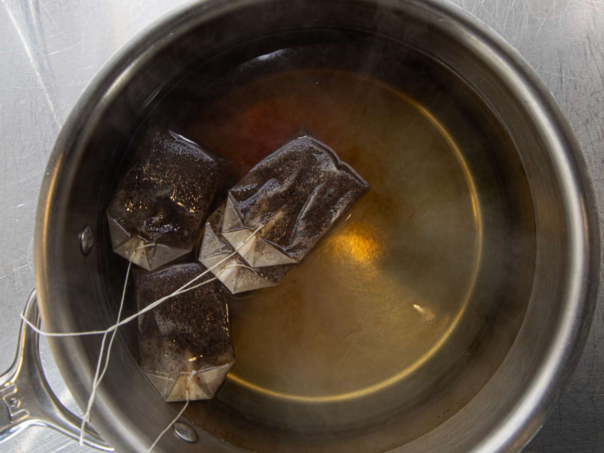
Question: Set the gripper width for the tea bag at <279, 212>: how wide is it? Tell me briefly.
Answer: Just about 3.9 centimetres.

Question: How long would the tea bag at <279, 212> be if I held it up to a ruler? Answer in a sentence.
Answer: I make the tea bag at <279, 212> about 6.8 centimetres.

